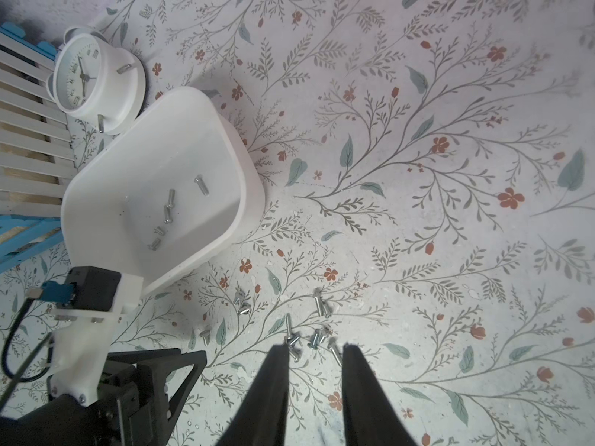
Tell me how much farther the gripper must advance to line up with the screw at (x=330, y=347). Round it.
approx. 11 cm
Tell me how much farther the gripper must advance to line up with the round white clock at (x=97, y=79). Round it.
approx. 28 cm
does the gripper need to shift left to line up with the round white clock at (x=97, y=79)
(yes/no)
yes
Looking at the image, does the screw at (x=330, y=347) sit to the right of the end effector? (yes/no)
yes
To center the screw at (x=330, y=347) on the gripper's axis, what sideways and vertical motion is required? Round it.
right by 2 cm, down by 14 cm
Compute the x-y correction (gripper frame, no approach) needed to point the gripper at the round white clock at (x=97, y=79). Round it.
left by 27 cm, up by 9 cm
